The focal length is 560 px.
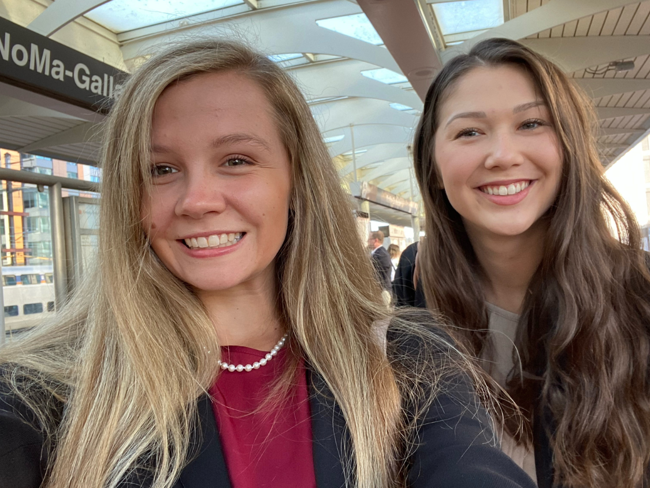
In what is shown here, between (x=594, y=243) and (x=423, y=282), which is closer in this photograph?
(x=594, y=243)

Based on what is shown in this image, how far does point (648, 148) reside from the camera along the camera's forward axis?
47.0m

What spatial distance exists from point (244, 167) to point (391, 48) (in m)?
4.78

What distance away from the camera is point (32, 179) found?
599 centimetres

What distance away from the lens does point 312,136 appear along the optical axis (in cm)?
157

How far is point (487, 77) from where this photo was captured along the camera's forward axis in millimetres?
1909

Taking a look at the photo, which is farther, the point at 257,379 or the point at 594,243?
the point at 594,243

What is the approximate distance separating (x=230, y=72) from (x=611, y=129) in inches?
564

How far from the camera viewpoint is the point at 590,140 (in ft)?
6.31

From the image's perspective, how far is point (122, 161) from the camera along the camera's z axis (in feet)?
4.48

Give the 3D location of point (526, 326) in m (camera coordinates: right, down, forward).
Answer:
(0.68, 0.28, 1.85)

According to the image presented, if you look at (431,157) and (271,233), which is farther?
(431,157)

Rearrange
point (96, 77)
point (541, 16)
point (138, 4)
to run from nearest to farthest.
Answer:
point (96, 77) → point (541, 16) → point (138, 4)

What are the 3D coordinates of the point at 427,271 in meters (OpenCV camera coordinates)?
(0.41, 0.11, 2.19)

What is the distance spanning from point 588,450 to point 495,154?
3.11 feet

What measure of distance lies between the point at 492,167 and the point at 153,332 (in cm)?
115

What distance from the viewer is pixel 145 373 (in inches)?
50.7

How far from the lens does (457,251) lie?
213cm

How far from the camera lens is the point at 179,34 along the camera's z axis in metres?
1.68

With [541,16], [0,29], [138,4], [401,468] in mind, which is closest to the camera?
[401,468]

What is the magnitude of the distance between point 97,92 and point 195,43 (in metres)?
2.67

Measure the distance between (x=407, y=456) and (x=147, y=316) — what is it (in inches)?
27.8

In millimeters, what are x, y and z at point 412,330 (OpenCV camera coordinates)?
(237, 233, 1486)
